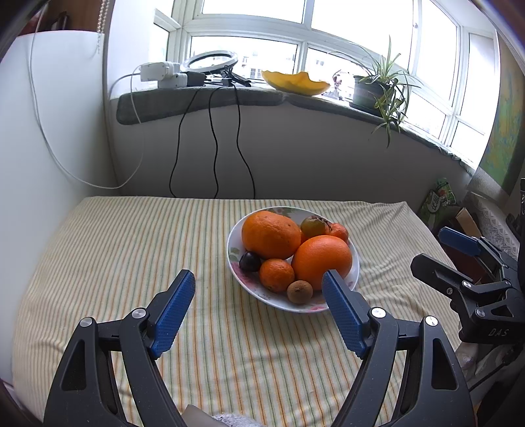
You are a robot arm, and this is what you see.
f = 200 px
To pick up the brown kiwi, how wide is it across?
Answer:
0.03 m
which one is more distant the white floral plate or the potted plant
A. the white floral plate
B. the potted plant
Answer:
B. the potted plant
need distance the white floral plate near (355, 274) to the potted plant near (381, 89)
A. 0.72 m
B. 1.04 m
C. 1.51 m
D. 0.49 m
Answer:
D. 0.49 m
